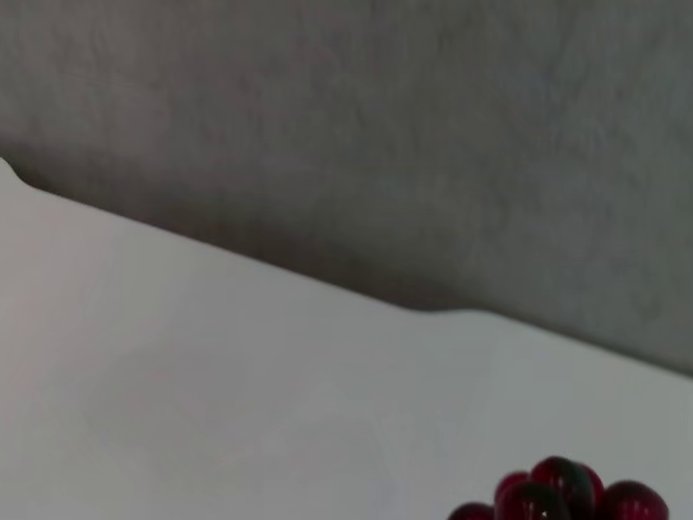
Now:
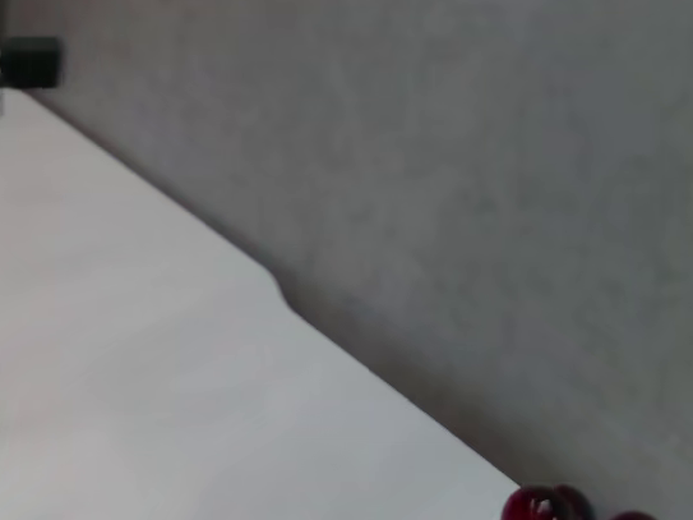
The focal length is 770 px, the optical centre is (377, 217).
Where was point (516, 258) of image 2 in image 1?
[232, 43]
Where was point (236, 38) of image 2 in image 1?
out of view
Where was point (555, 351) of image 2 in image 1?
[307, 133]
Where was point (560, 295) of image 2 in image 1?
[289, 69]
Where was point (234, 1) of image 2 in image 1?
out of view
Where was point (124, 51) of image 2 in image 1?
out of view
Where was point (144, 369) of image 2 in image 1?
out of view
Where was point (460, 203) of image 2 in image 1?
[152, 0]
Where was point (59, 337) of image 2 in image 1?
out of view
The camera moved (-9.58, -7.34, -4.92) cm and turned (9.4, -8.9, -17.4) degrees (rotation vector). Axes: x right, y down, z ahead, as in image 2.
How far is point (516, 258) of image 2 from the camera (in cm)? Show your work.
Same point in image 1: (232, 43)
Lens distortion: small
Corrected for the turn = (232, 43) rotated by (-9.4, 8.9, 17.4) degrees = (391, 156)
Disparity in x = 391 - 516 = -125 px
Pixels from centre = 391 - 377 = 14 px
Depth = (focal length * move right - pixels from centre * move ahead) / disparity = (770 * (-9.58) - 14 * (-4.92)) / (-125) = (-7376.6 - (-68.88)) / (-125) = -7307.72 / (-125) = 58.5 cm
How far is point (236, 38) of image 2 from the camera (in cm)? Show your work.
Same point in image 1: out of view, so can't triangulate
Depth ≈ 69.5 cm
